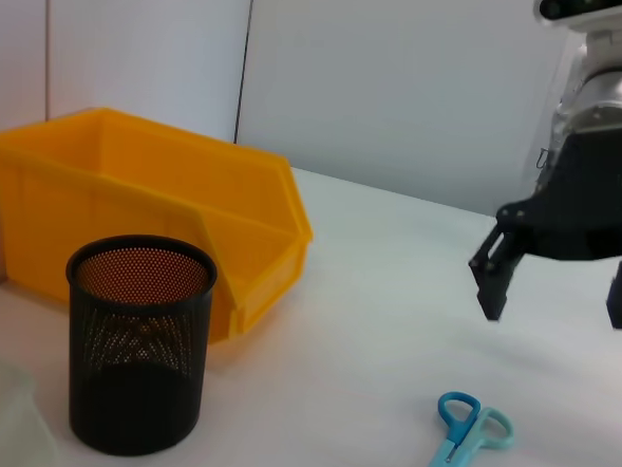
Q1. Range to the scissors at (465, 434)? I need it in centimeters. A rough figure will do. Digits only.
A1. 42

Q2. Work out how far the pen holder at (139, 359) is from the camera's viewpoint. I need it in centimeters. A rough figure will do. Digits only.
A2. 35

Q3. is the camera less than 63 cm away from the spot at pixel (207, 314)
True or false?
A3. True

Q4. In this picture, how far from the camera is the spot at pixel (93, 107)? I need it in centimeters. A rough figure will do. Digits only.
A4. 58

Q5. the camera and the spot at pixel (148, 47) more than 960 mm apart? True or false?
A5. False

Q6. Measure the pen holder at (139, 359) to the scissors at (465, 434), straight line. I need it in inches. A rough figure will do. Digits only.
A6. 9

